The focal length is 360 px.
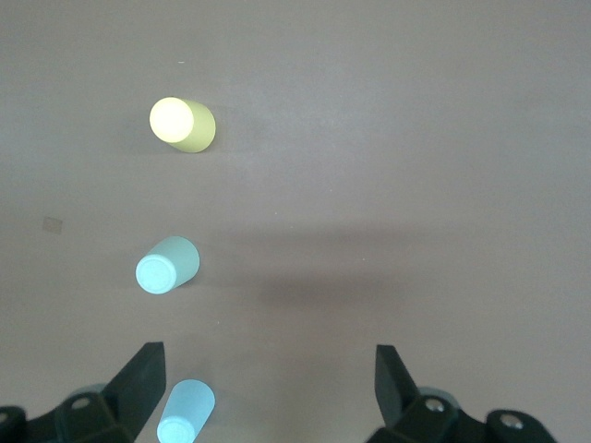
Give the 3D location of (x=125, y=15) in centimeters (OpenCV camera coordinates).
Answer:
(-25.1, -30.2, 51.4)

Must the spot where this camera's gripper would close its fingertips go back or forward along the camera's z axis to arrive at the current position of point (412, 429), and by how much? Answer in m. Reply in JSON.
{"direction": "back", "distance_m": 0.068}

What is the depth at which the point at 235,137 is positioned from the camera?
53.7cm

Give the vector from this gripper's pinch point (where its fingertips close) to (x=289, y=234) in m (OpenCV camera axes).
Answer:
(-0.002, -0.041, 0.394)

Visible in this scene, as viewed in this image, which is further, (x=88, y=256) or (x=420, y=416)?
(x=88, y=256)

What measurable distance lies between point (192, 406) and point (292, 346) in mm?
178

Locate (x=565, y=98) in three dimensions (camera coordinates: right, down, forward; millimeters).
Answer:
(395, -184, 522)

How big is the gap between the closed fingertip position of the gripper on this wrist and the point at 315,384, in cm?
48.0

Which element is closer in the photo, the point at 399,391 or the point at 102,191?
the point at 399,391

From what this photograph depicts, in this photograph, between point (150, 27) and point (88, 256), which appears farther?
point (88, 256)

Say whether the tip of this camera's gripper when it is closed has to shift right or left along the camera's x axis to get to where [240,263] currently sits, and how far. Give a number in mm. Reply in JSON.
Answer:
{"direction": "left", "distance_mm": 80}

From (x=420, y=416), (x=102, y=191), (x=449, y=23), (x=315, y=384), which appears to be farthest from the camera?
(x=315, y=384)

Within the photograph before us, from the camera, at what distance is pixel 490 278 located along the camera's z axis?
0.563m

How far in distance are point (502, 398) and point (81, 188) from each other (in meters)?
0.763

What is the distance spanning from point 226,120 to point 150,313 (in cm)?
33.3

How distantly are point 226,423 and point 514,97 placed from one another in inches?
27.35

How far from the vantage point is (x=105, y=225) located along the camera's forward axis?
0.559m

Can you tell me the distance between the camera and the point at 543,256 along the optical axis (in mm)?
557

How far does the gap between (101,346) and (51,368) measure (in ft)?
0.318

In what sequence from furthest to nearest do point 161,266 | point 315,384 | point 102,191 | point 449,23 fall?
point 315,384 > point 102,191 > point 449,23 > point 161,266

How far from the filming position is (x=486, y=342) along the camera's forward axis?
578mm

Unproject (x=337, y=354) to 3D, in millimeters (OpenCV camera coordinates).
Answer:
(65, 217, 585)

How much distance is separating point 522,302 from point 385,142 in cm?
33.8

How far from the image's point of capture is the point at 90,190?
551 millimetres

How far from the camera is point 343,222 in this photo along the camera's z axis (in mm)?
554

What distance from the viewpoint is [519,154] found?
1.755ft

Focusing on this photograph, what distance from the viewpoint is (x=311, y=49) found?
1.699 feet
